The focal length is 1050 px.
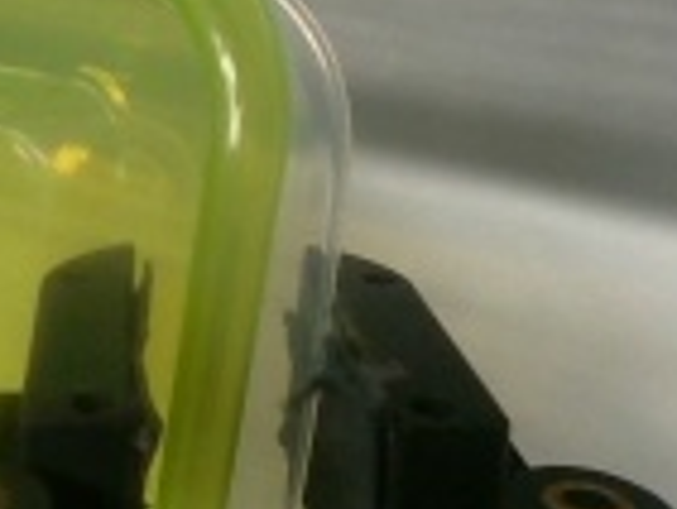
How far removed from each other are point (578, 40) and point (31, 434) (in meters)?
0.15

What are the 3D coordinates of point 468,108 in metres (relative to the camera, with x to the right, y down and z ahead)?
(0.022, -0.026, 0.196)

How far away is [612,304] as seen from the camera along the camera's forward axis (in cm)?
17.1

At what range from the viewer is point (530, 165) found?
0.615 ft

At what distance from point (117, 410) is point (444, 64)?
13.9cm

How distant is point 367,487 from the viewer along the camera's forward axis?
0.08m

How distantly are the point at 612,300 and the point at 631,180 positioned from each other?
0.92 inches

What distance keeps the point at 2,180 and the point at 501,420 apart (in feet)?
0.23

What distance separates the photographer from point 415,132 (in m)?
0.19

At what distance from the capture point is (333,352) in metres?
0.09

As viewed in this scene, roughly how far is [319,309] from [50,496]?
32 millimetres

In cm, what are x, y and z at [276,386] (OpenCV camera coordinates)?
(-0.6, 1.2, 9.3)

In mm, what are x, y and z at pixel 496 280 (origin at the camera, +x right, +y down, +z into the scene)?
(24, 4, 175)

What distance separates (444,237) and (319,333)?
3.55 inches

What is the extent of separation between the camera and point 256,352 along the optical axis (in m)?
0.09

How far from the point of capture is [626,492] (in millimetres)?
78

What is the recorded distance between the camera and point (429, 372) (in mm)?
86

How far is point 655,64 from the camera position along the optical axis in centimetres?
19.7
